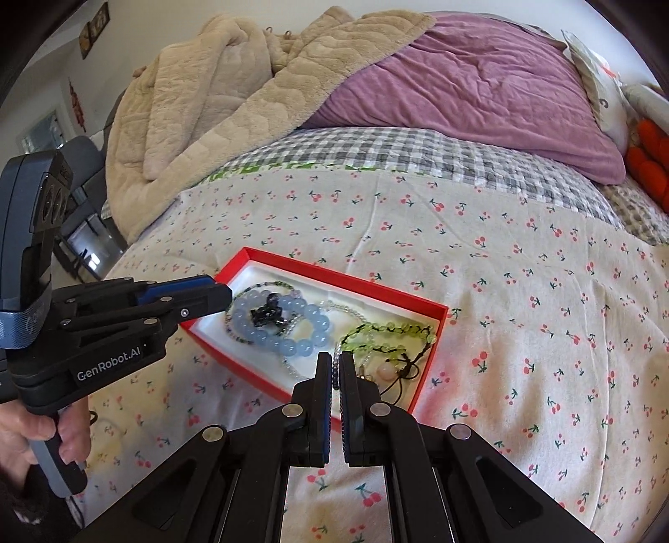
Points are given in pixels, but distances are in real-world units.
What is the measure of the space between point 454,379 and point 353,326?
0.287 ft

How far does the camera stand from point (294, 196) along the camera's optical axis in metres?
0.33

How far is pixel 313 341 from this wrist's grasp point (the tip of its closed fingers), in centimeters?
4.2

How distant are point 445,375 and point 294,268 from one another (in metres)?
0.14

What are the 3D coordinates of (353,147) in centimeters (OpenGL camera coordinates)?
(2.7, 22.6, -35.1)

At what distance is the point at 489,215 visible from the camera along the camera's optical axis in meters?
0.25

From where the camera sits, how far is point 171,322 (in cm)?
11.4

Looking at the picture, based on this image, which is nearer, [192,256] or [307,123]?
[192,256]

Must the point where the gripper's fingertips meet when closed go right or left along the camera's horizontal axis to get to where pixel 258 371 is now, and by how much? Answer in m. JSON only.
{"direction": "left", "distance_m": 0.053}

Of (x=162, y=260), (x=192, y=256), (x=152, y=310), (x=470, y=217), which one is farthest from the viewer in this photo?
(x=162, y=260)

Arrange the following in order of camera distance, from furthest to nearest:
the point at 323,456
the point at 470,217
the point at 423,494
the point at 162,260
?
the point at 162,260
the point at 470,217
the point at 323,456
the point at 423,494

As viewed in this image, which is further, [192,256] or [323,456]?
[192,256]

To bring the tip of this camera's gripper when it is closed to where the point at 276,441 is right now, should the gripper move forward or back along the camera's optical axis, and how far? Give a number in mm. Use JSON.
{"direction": "back", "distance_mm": 68}

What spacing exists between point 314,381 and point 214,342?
0.12 m

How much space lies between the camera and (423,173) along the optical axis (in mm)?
294

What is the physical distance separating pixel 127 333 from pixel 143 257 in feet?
1.26

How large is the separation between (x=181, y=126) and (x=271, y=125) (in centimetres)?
27.8

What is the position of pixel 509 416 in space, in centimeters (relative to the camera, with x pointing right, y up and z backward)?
(12.1, -8.5, -13.4)

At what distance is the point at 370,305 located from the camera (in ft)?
0.58

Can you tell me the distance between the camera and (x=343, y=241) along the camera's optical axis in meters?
0.28

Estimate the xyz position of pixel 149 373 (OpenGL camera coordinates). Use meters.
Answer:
(-0.189, -0.081, -0.203)

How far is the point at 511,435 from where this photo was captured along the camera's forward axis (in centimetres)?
12.3

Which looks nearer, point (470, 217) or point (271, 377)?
point (271, 377)

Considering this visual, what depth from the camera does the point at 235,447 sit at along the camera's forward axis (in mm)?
63

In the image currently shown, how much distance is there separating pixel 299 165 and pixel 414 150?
6.72 inches

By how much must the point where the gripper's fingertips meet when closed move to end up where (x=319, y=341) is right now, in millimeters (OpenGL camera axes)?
(-11, 6, -38)

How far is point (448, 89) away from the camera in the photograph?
36.7cm
